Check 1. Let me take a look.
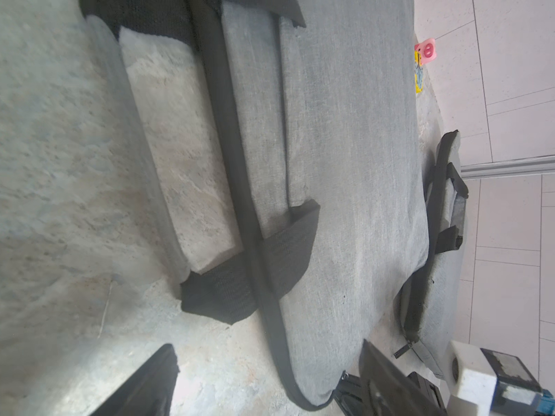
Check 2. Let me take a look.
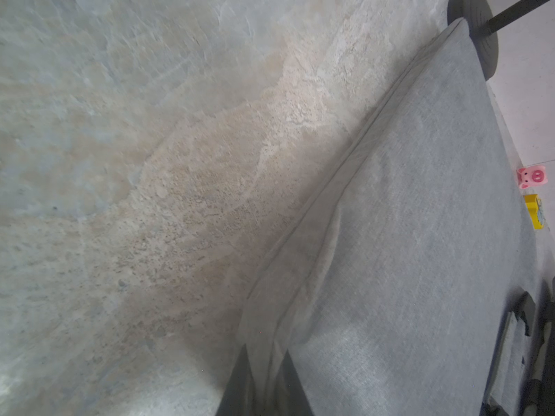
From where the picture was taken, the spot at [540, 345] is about 377 millimetres away.
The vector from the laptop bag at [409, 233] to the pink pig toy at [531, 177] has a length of 409 millimetres.
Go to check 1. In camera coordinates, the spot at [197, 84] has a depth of 111 millimetres.
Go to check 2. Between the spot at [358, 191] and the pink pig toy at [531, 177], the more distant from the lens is the pink pig toy at [531, 177].
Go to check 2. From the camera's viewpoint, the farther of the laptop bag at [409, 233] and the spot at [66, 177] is the laptop bag at [409, 233].
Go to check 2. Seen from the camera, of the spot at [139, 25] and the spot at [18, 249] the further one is the spot at [139, 25].
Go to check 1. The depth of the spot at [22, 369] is 82 millimetres.
